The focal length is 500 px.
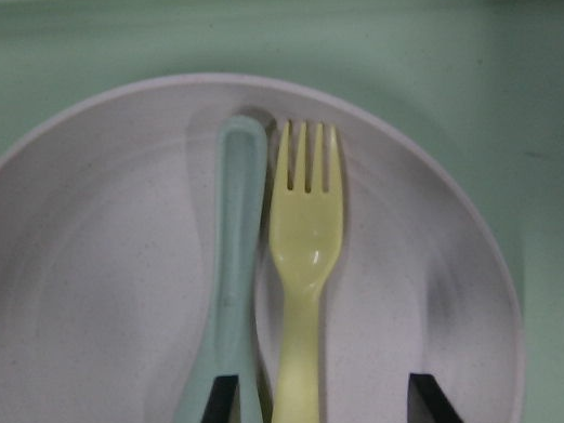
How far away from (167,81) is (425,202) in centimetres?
9.3

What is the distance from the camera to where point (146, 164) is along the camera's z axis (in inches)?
6.86

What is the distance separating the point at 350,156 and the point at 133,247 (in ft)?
0.273

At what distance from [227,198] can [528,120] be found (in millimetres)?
111

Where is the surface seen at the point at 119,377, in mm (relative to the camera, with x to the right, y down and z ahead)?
(-61, 62, 188)

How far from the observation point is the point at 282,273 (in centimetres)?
17.3

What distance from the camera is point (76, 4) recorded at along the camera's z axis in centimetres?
17.2

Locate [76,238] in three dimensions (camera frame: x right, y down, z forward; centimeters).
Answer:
(-7.3, 1.0, 17.8)

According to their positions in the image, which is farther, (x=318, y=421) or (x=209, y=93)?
(x=318, y=421)

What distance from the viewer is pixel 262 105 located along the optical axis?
0.540ft

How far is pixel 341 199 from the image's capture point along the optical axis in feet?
0.560

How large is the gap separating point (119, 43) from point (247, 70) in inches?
1.76

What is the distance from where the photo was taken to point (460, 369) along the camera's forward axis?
0.187 metres

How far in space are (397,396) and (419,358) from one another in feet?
0.056

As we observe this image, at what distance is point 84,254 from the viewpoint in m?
0.180

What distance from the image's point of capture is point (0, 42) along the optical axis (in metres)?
0.174

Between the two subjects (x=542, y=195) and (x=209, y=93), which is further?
(x=542, y=195)

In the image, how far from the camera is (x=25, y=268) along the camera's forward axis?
0.577 ft

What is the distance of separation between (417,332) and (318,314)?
38 mm

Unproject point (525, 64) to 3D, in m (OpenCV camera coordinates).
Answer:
(0.086, -0.052, 0.177)
